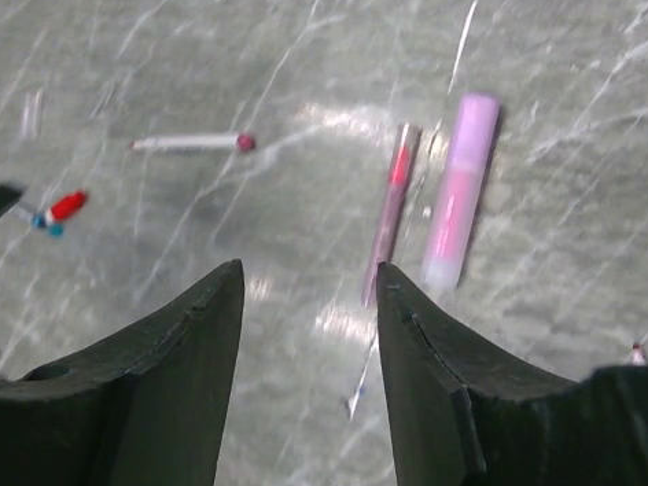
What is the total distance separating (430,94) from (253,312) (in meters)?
0.20

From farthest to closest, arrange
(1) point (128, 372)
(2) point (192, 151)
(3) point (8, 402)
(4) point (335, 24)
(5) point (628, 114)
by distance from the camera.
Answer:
(2) point (192, 151), (4) point (335, 24), (5) point (628, 114), (1) point (128, 372), (3) point (8, 402)

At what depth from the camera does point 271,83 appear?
385 millimetres

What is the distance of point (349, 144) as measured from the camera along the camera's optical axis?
363mm

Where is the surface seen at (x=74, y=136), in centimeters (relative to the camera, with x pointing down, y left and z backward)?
(-9.2, 21.6, -46.1)

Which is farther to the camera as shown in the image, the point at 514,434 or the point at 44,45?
the point at 44,45

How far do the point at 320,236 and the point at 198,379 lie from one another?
272mm

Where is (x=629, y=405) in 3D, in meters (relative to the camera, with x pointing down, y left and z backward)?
(0.010, -0.018, -0.033)

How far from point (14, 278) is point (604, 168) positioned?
487mm

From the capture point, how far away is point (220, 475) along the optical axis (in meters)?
0.41

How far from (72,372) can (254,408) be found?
0.34 metres

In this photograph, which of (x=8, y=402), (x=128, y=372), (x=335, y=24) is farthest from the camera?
(x=335, y=24)

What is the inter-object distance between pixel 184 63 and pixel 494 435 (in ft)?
1.37

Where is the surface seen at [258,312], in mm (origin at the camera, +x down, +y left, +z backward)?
(49, 47, -392)

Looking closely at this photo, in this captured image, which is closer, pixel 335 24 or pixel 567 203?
pixel 567 203

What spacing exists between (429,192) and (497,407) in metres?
0.31

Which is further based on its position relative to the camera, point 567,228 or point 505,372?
point 567,228

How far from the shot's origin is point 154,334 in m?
0.09

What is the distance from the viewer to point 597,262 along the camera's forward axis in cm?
30.6

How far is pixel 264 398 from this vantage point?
392mm

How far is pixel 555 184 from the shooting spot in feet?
1.03

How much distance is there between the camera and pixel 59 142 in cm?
46.8

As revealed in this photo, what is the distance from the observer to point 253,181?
0.39 metres
